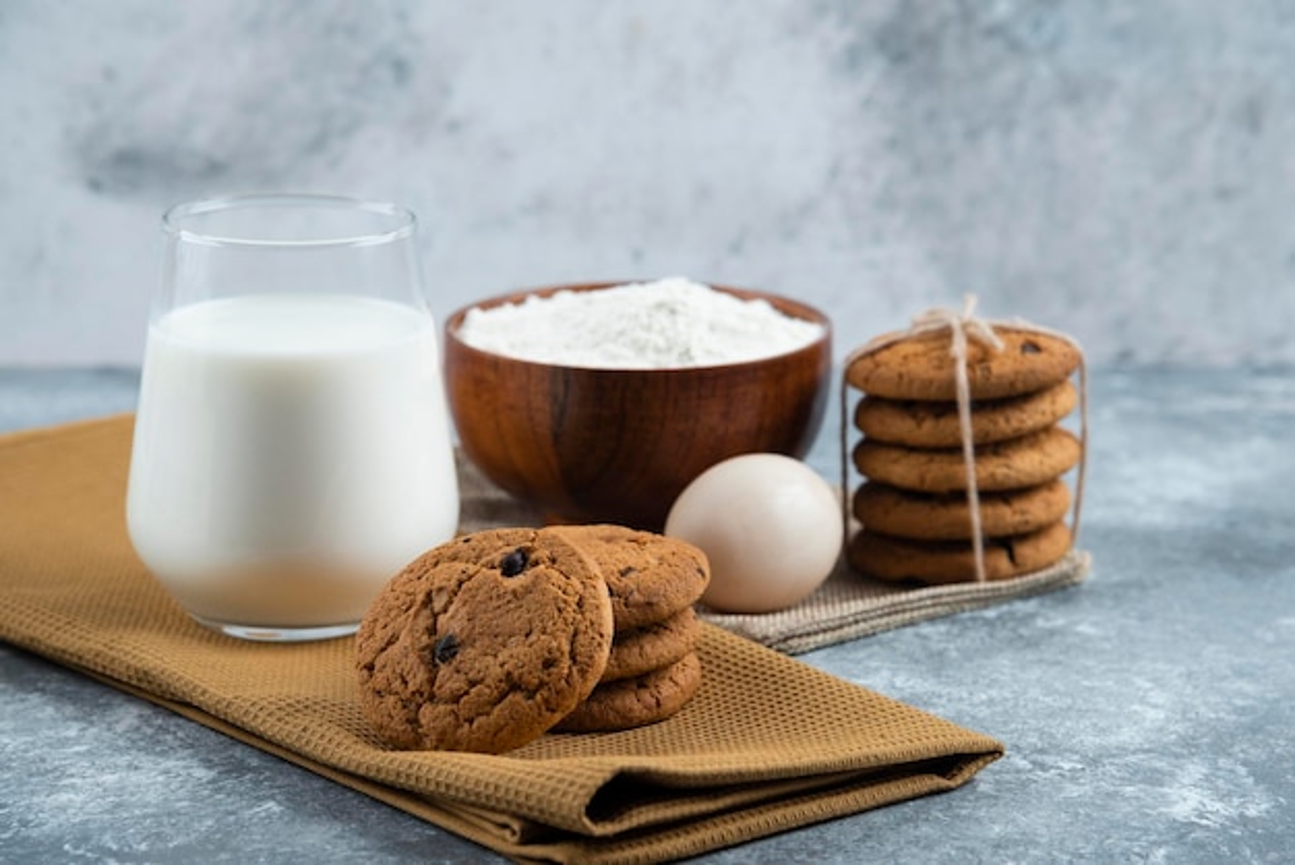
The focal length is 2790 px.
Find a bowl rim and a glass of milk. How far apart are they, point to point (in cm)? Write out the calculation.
Bowl rim: at (605, 284), depth ≈ 95.9 cm
Glass of milk: at (288, 414), depth ≈ 77.5 cm
Difference across the image ≈ 9.7 cm
Depth difference = 95.9 - 77.5 = 18.4 cm
Straight-line distance = sqrt(difference across the image^2 + depth difference^2) = sqrt(9.7^2 + 18.4^2) = 20.8 cm
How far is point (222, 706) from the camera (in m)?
0.738
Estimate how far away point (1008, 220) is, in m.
1.238
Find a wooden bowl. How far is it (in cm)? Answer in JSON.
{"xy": [627, 421], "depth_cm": 86.7}
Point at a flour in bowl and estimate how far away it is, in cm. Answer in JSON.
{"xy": [638, 327], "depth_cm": 88.4}
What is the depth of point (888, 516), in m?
0.861
